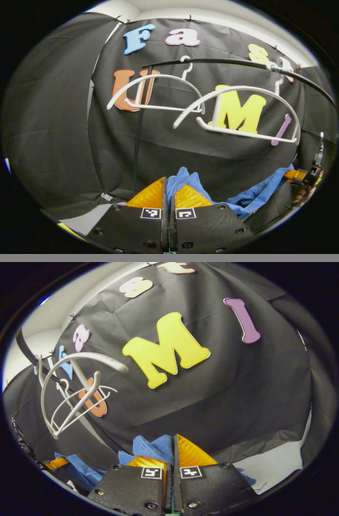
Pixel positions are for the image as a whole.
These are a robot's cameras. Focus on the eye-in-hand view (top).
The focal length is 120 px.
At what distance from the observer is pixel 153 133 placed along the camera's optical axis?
622 millimetres

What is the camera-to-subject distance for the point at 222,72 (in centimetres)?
52.4

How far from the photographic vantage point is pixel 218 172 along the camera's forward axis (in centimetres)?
62.7

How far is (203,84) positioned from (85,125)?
2.615 ft

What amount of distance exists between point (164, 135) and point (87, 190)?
89.3 centimetres

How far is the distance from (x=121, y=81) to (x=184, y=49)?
17.21 inches

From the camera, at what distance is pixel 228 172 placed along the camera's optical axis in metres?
0.626

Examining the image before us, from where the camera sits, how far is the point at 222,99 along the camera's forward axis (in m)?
0.524

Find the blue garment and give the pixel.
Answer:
(248, 198)

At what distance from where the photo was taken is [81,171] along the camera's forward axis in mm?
593

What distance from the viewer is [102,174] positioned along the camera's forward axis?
77.0cm

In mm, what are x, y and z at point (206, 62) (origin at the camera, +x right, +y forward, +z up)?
(91, 225, 181)

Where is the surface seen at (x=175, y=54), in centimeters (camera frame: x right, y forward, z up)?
(3.4, 53.6, 48.3)

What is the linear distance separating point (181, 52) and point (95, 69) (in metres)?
0.579

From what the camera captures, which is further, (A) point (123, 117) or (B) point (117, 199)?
(B) point (117, 199)

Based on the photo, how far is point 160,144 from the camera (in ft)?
2.066

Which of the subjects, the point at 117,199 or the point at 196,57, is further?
the point at 117,199
